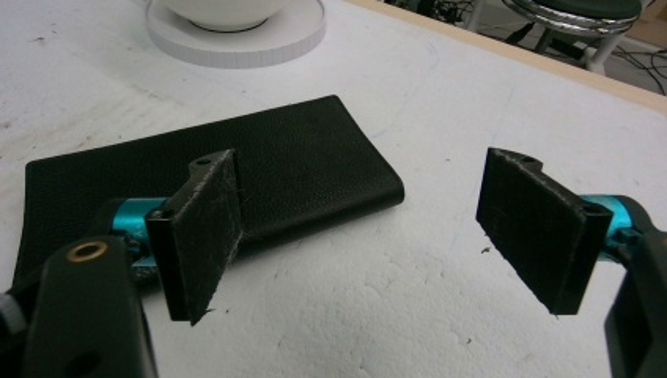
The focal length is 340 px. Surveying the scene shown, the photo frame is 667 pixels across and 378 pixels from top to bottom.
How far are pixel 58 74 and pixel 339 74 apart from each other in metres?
0.219

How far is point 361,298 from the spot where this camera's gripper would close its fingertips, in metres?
0.075

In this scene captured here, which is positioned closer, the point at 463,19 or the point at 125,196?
the point at 125,196

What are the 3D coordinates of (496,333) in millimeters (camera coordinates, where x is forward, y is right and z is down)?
(164, 79, 70)

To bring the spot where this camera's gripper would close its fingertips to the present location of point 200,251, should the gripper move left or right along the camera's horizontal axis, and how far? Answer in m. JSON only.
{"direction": "left", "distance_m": 0.040}

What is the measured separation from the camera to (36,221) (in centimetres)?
16.1

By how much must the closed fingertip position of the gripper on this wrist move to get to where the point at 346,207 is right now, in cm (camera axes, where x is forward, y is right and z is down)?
(7.1, -0.2, 0.3)

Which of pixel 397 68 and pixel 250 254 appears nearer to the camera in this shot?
pixel 250 254

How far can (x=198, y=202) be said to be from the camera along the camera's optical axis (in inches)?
3.19

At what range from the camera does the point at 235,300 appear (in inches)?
6.43

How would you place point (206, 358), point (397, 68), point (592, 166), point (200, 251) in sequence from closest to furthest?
point (200, 251) < point (206, 358) < point (592, 166) < point (397, 68)

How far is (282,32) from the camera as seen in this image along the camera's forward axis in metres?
0.304

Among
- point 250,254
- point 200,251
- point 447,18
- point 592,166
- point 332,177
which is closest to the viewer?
point 200,251

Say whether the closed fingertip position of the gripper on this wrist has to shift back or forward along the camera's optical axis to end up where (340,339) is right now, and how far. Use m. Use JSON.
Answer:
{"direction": "forward", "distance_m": 0.044}

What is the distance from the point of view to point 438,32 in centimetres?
35.6

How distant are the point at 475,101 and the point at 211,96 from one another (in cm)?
21.2

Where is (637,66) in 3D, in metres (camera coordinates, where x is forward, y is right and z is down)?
(1.704, 1.527, -0.609)

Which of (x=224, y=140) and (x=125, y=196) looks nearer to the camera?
(x=125, y=196)

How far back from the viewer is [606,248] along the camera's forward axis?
0.078m

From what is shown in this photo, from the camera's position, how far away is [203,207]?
0.274ft

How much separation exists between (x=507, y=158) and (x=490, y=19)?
2115 millimetres

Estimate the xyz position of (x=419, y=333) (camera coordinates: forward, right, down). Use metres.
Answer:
(0.161, 0.040, 0.068)

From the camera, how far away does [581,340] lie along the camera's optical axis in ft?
0.540

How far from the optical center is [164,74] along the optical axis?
27.3 cm

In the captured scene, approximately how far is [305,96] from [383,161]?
0.327ft

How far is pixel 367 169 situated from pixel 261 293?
89mm

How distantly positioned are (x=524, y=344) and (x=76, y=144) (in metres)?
0.282
